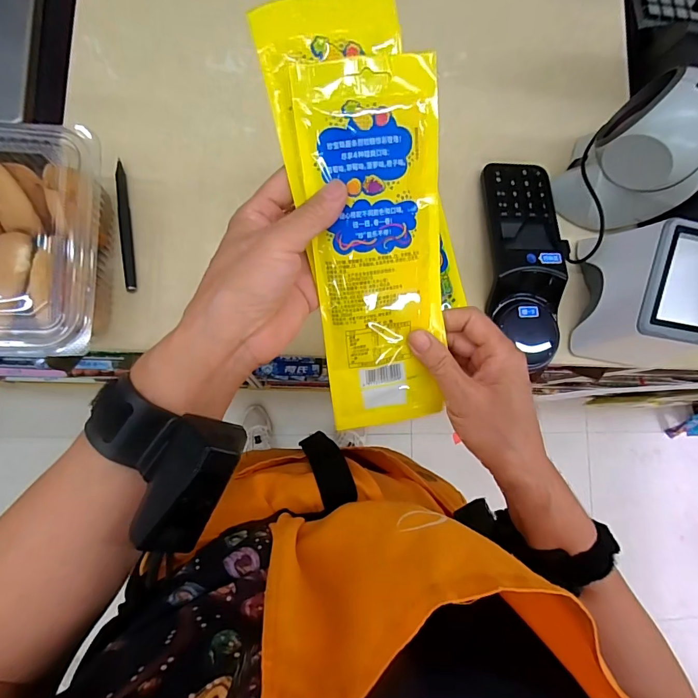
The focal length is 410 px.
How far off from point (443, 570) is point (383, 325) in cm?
16.2

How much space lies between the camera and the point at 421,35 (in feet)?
1.513

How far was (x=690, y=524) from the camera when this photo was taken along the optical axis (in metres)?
1.378

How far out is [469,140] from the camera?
46.0cm

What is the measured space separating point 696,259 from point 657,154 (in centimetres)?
11.6

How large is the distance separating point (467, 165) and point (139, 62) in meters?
0.354

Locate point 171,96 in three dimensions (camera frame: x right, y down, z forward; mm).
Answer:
(-179, -254, 414)

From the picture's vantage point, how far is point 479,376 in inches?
11.34

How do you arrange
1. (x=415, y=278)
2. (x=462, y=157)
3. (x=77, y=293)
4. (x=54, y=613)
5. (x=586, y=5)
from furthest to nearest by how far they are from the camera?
(x=586, y=5) > (x=462, y=157) > (x=77, y=293) > (x=415, y=278) > (x=54, y=613)

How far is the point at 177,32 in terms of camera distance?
423 millimetres

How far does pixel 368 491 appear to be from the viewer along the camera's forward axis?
1.173 ft

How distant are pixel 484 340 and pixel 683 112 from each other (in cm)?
27.2

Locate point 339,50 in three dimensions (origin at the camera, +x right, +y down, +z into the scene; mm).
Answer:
(-6, -172, 237)

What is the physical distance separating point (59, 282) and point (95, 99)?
217 mm

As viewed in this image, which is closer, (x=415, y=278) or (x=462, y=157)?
(x=415, y=278)

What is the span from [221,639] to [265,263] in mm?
176

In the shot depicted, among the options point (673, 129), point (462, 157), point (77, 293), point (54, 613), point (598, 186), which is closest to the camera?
point (54, 613)

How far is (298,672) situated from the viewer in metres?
0.164

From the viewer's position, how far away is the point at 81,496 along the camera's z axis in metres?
0.210

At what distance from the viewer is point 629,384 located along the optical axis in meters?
0.912

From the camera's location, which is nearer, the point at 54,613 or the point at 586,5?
the point at 54,613

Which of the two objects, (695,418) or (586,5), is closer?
(586,5)

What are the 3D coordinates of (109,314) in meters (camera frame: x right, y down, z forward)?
(-0.224, -0.032, 0.384)
